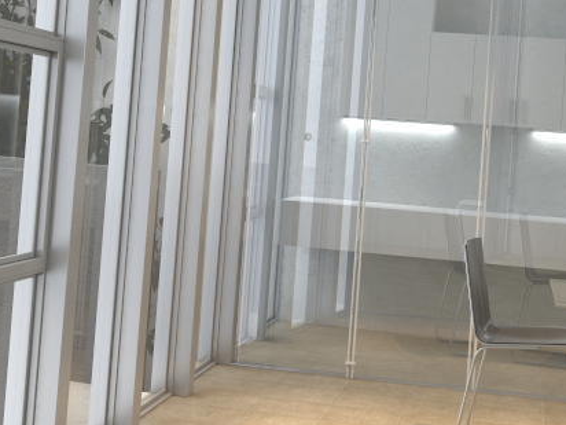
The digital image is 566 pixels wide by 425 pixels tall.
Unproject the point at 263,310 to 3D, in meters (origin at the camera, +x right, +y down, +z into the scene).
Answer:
(-0.11, 0.55, 7.03)

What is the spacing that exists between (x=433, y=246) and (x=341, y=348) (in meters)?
0.77

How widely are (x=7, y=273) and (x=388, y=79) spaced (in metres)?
3.30

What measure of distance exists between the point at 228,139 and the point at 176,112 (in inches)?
43.2

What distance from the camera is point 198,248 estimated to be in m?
6.10

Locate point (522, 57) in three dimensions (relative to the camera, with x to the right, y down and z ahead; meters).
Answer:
(1.32, -0.86, 6.68)

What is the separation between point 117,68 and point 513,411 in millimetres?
2829

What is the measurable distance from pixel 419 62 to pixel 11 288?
10.9 feet

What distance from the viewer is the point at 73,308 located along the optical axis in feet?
14.4

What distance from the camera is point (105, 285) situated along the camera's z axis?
5087 millimetres

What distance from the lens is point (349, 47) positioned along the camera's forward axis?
6825 millimetres

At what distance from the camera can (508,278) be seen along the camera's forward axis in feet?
22.2

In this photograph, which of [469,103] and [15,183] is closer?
[15,183]

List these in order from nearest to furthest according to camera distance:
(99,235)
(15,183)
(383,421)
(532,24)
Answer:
(15,183), (99,235), (383,421), (532,24)

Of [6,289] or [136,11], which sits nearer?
[6,289]

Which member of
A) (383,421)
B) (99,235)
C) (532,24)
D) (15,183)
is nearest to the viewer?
(15,183)

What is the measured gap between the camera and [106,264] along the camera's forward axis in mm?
5080

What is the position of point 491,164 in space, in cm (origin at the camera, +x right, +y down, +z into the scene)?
(115, -27, 676)

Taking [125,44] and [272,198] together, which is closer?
[125,44]

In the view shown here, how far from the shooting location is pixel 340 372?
6.92 metres

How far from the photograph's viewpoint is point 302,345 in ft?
22.9

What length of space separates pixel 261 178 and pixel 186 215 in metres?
0.98

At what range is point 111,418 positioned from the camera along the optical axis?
5.26 meters
